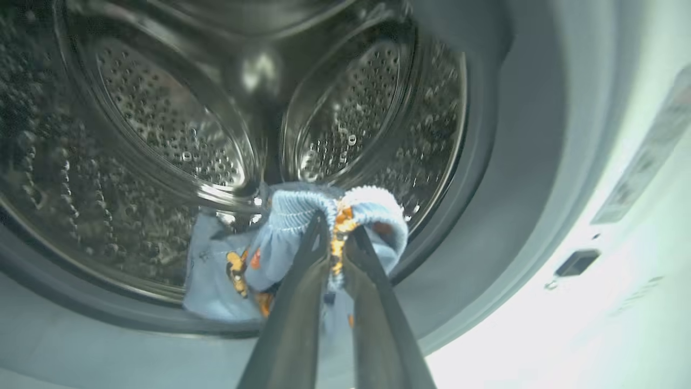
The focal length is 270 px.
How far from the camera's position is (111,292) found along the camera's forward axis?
22.5cm

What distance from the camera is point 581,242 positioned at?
0.429 feet

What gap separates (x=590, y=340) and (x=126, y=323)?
0.359 metres

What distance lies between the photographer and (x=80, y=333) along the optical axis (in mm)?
184

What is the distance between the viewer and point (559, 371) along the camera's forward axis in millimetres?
203

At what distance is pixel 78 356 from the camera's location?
17.6cm

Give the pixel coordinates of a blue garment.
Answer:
[291, 227]

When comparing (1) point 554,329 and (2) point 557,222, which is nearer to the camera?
(2) point 557,222

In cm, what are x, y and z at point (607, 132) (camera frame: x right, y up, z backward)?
(9.4, 2.1, -9.1)

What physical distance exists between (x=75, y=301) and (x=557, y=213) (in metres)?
0.312

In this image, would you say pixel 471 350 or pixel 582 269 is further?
pixel 471 350

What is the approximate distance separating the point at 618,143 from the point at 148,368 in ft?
1.062

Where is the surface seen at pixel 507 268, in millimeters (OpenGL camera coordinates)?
(82, -40, -133)

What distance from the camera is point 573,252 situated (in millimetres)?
135

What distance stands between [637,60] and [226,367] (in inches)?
12.40

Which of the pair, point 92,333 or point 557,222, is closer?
point 557,222

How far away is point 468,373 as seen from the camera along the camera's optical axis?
0.720ft

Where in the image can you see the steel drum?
(162,124)

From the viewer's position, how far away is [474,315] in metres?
0.157
